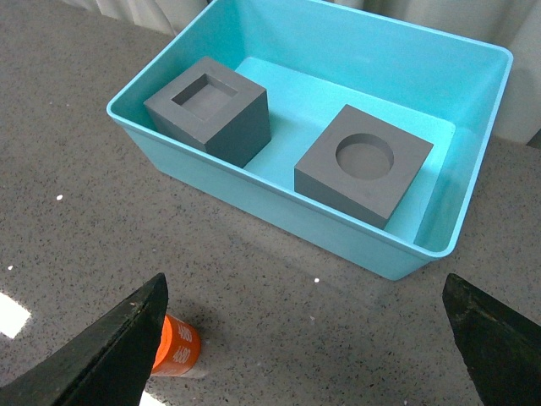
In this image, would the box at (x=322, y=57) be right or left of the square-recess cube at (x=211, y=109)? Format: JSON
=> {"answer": "right"}
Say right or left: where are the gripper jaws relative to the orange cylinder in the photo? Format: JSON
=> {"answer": "right"}
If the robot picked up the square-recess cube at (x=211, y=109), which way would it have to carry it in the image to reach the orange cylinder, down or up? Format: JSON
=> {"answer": "down"}
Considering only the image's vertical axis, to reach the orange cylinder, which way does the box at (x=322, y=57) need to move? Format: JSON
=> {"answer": "down"}
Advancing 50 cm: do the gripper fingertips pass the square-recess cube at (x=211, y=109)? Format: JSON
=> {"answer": true}
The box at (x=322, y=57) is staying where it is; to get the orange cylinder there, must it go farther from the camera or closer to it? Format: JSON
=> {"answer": "farther"}
